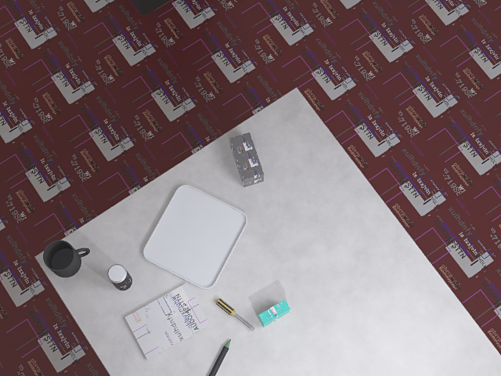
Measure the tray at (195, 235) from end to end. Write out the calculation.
Actual size ~ 25.4 cm
Edge pixels: (175, 274), (215, 198)
Apparent size = sqrt((215 - 175)**2 + (274 - 198)**2) = 86 px
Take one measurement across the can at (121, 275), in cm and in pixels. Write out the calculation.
Actual size ~ 5.1 cm
Edge pixels: (112, 283), (127, 271)
Apparent size = sqrt((127 - 112)**2 + (283 - 271)**2) = 19 px
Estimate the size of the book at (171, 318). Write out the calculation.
Actual size ~ 19.7 cm
Edge pixels: (136, 338), (198, 304)
Apparent size = sqrt((198 - 136)**2 + (338 - 304)**2) = 71 px
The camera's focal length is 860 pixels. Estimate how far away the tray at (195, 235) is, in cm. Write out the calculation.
Depth = focal length * actual size / apparent size = 860 * 25.4 / 86 = 254.0 cm
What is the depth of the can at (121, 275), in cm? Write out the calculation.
Depth = focal length * actual size / apparent size = 860 * 5.1 / 19 = 230.8 cm
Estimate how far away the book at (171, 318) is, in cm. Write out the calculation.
Depth = focal length * actual size / apparent size = 860 * 19.7 / 71 = 238.6 cm
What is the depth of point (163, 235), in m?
2.512
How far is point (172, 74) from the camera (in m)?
3.463
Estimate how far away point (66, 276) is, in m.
2.459
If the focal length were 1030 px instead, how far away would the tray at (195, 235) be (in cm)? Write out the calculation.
Depth = focal length * actual size / apparent size = 1030 * 25.4 / 86 = 304.2 cm
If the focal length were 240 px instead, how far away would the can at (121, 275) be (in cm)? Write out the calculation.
Depth = focal length * actual size / apparent size = 240 * 5.1 / 19 = 64.4 cm
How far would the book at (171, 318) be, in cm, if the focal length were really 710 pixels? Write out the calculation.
Depth = focal length * actual size / apparent size = 710 * 19.7 / 71 = 197.0 cm
